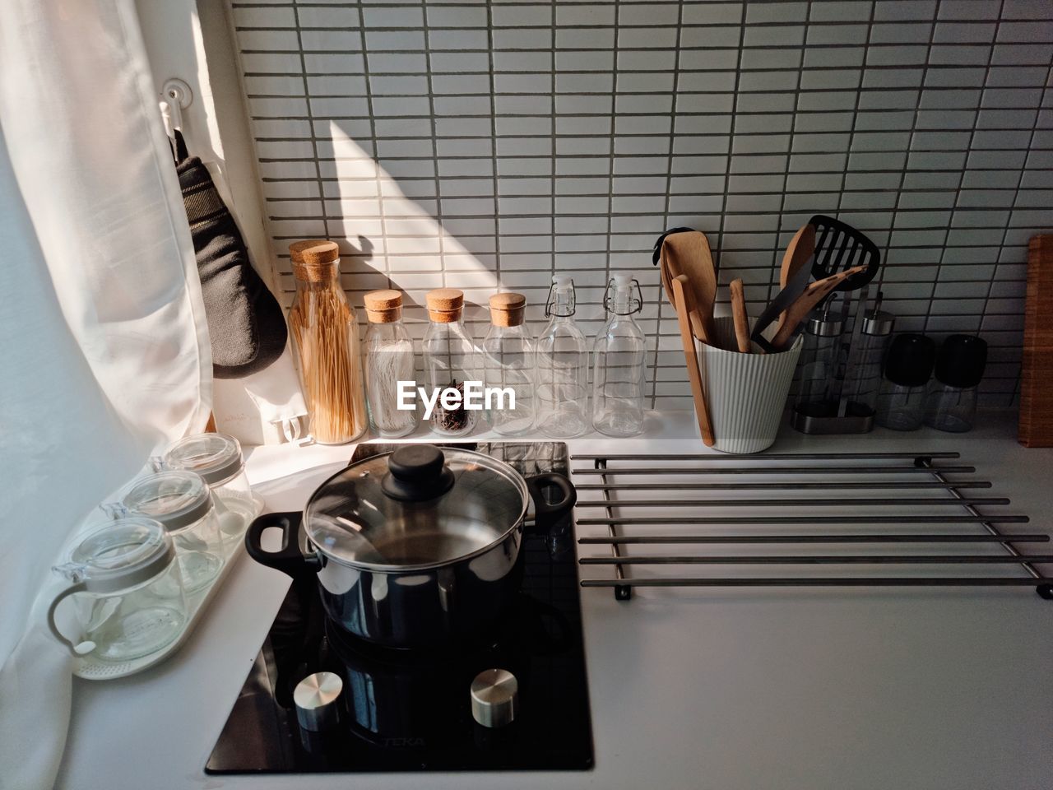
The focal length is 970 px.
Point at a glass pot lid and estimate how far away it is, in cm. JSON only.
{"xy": [416, 508], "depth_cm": 97.6}
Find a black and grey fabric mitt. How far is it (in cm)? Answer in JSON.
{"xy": [228, 279], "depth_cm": 122.0}
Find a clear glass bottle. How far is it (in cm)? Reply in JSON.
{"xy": [327, 343], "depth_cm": 129.6}
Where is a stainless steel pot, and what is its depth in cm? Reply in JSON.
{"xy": [413, 542], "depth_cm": 96.0}
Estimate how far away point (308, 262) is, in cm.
124.7
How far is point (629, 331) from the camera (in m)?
1.359
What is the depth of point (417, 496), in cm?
96.7
